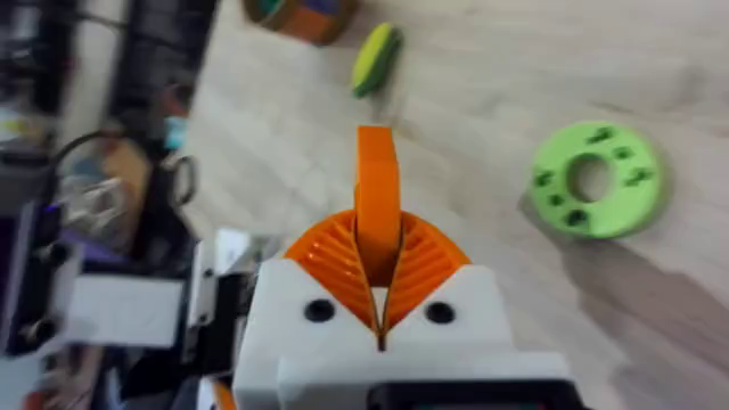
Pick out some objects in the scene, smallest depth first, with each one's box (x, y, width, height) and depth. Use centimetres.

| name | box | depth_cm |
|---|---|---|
| green ring | [530, 121, 135, 117] | 28.7 |
| yellow and green toy | [352, 23, 51, 75] | 47.6 |
| black scissors | [169, 156, 29, 51] | 87.6 |

